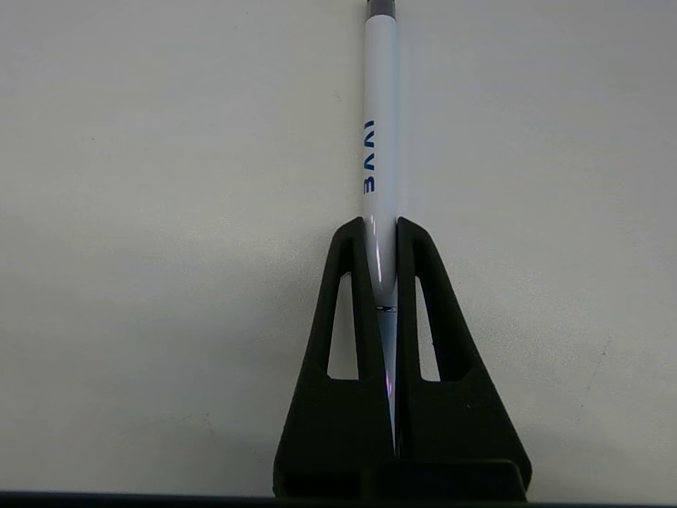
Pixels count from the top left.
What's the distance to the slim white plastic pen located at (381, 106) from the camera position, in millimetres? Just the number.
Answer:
148
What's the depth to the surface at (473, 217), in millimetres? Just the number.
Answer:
150
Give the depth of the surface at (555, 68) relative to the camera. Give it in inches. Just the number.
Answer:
6.2
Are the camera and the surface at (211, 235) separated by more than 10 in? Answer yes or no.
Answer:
no
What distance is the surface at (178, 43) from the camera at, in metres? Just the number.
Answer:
0.156
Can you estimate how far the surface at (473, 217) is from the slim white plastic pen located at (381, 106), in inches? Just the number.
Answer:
1.9
